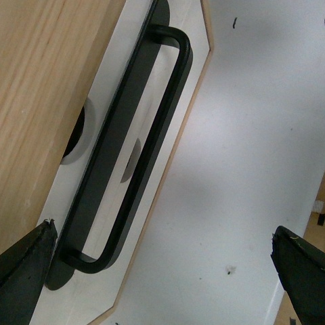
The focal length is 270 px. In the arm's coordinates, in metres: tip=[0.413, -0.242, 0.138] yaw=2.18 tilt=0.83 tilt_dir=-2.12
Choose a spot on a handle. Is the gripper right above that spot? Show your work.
Handle: pixel (173, 87)
Spot straight below the gripper: (219, 226)
Gap right in the image ≈ -0.009 m
Gap up in the image ≈ 0.088 m
Image right, in the arm's axes = (cos(yaw), sin(yaw)) = (cos(2.18), sin(2.18)) = (-0.572, 0.820)
Image up, in the arm's axes = (-sin(yaw), cos(yaw)) = (-0.820, -0.572)
Move = gap right × image right + gap up × image up = -0.009 × (-0.572, 0.820) + 0.088 × (-0.820, -0.572) = (-0.067, -0.058) m
New position = tip + move = (0.413, -0.242) + (-0.067, -0.058) = (0.346, -0.300) m
Length of the move = √((-0.067)² + (-0.058)²) = 0.089 m
Lined up (within 0.02 m)? 0.089 ≥ 0.02, so no
